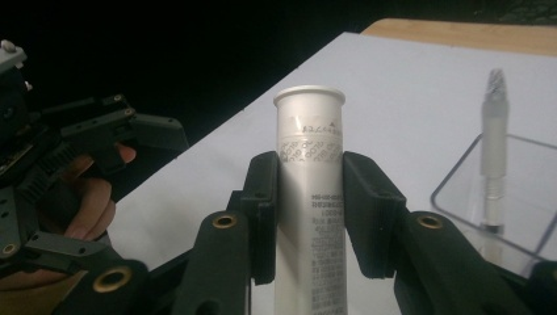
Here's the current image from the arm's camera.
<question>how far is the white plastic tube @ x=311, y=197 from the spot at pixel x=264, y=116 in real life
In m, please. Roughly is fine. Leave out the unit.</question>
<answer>0.35</answer>
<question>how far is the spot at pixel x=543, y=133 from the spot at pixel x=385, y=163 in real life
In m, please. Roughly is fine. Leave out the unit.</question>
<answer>0.14</answer>
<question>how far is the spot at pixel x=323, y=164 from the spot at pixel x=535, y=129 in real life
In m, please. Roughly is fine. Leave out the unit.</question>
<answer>0.29</answer>
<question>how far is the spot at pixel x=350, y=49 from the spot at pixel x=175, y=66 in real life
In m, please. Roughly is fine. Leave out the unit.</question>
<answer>0.54</answer>
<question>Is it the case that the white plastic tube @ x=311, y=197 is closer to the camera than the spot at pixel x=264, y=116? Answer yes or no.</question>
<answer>yes</answer>
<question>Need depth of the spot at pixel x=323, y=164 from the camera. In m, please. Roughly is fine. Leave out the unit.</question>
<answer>0.08</answer>
